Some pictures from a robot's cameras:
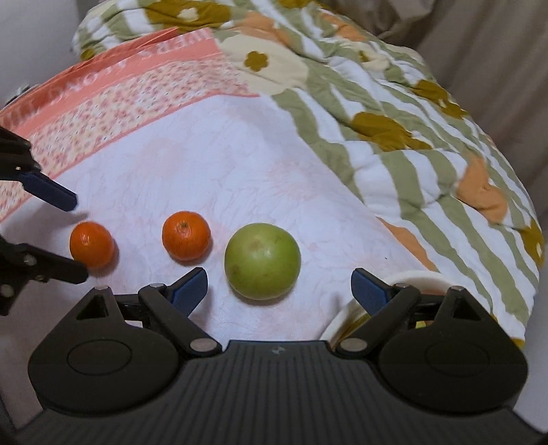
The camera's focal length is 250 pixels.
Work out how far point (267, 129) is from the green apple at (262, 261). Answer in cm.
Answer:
17.1
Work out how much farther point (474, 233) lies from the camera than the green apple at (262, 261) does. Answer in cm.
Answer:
35.5
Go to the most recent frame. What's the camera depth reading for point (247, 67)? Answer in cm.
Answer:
60.3
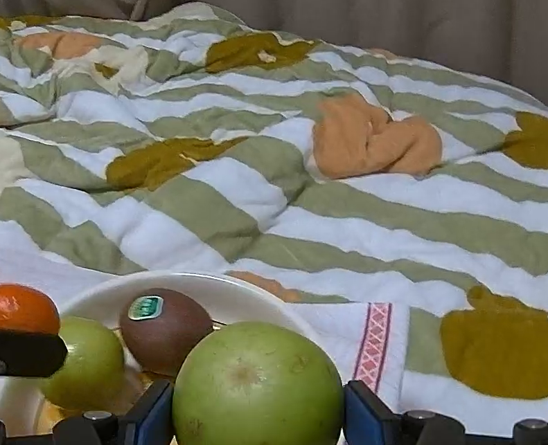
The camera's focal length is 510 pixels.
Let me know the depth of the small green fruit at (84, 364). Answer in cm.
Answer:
26.2
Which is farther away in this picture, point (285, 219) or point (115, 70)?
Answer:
point (115, 70)
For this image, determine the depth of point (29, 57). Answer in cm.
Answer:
102.2
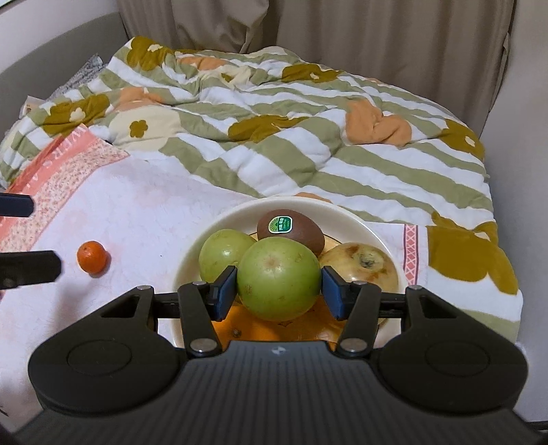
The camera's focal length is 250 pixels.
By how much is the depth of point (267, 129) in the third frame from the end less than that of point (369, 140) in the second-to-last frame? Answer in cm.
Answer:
54.9
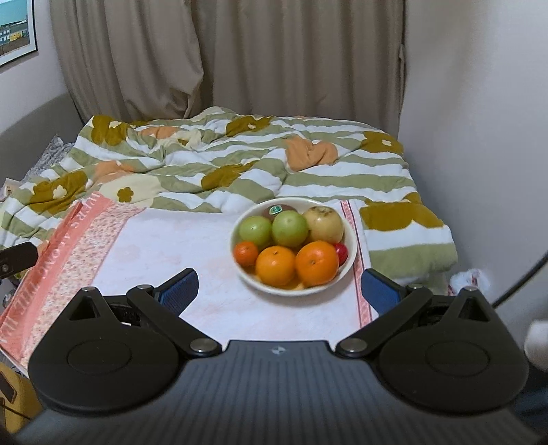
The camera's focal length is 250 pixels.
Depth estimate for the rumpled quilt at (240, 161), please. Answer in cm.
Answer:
98.8
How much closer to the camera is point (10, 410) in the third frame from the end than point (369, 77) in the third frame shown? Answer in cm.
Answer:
83.0
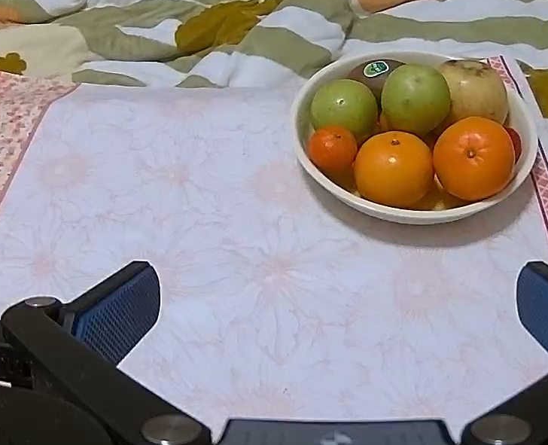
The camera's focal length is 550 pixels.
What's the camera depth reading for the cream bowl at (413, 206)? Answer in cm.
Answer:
40.6
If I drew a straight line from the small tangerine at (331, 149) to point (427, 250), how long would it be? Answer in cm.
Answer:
10.1
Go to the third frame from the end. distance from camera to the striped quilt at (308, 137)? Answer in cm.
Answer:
60.8
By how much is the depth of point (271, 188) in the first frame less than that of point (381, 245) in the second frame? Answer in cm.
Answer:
46.1
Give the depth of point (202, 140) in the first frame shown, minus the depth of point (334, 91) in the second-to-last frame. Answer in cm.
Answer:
-110.7
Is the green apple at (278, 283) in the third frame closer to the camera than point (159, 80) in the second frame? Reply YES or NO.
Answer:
YES
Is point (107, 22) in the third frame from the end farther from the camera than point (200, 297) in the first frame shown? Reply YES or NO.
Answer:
YES
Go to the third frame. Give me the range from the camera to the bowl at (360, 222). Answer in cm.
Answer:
23.2
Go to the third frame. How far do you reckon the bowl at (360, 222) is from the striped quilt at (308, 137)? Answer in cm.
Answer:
42.1
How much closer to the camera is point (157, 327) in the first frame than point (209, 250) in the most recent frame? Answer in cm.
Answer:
34.7
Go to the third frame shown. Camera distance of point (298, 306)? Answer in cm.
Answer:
12.1
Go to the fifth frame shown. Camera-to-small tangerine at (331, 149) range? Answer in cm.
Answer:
40.5
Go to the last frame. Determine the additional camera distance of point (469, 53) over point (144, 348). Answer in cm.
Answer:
46.2
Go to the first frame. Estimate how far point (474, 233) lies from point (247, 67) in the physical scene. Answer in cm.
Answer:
73.3
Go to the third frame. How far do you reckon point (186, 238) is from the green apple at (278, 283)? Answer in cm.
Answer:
17.1
